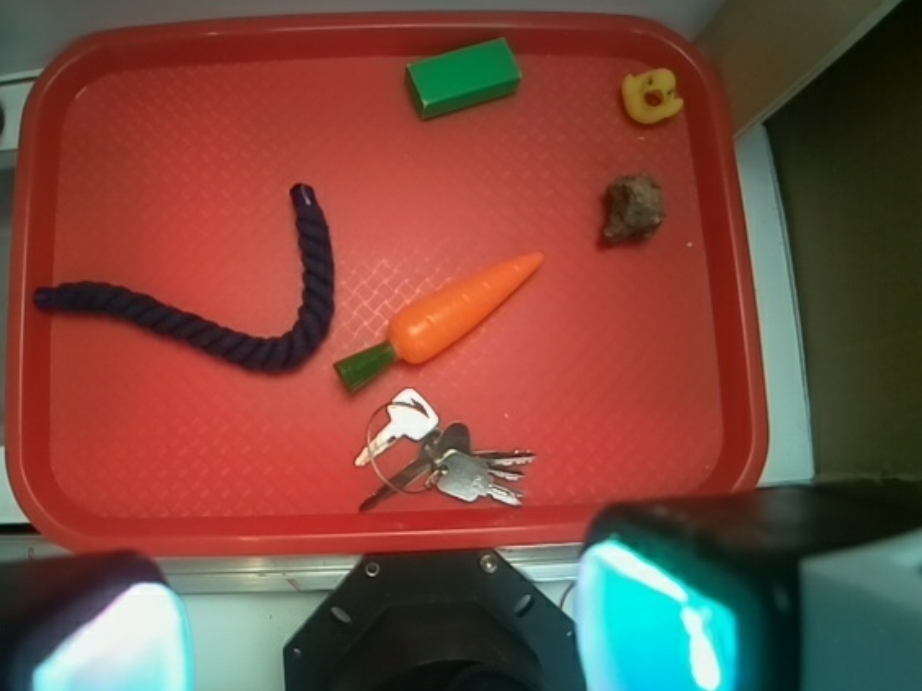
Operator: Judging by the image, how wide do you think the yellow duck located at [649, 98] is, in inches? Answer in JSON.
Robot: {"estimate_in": 1.2}
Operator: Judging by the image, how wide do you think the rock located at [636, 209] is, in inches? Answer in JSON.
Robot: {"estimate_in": 1.2}
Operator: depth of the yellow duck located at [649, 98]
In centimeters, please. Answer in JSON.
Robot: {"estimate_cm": 29.7}
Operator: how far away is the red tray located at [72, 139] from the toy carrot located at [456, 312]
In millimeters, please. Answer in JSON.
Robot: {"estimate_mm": 254}
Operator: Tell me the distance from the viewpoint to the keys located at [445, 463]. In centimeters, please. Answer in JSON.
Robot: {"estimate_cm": 28.7}
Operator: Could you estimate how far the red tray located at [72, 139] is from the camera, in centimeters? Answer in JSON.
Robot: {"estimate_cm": 31.2}
